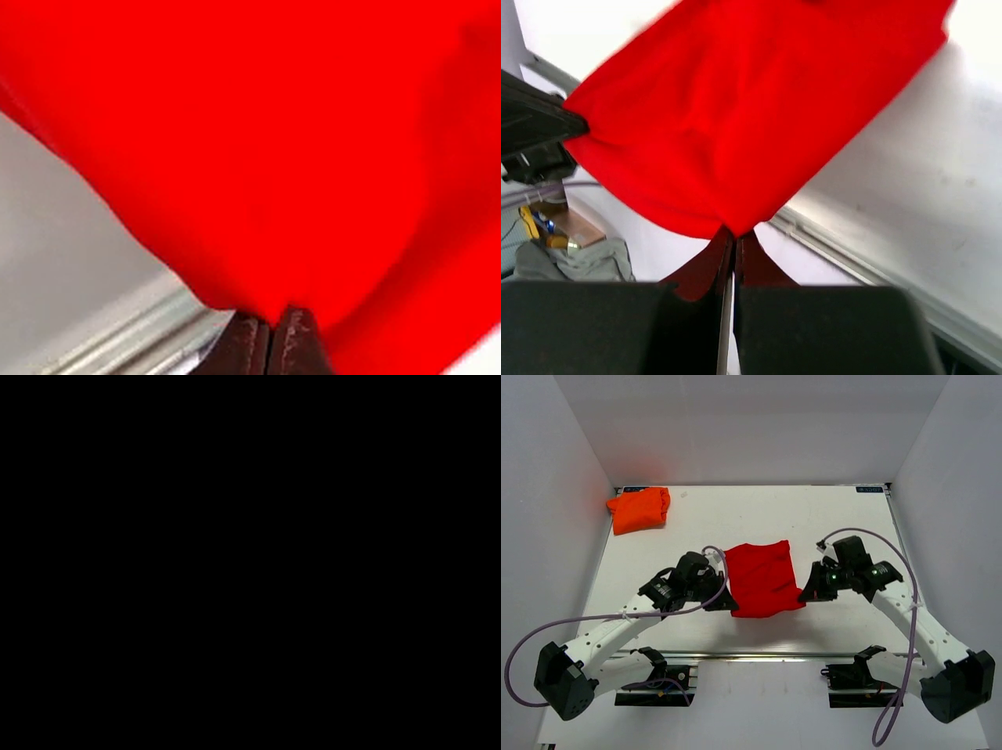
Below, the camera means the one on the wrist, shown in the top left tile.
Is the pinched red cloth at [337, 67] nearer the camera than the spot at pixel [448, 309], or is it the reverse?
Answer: The spot at pixel [448, 309] is nearer the lens.
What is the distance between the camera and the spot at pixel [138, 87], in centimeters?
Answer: It's 21.6 cm away.
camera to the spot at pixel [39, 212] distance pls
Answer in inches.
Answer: It's 10.3 in away.
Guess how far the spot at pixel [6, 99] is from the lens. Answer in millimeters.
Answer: The spot at pixel [6, 99] sits about 239 mm away.
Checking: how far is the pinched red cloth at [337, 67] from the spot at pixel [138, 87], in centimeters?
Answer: Around 6.4 cm.
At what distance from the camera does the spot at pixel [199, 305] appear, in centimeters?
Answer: Its depth is about 31.9 cm.
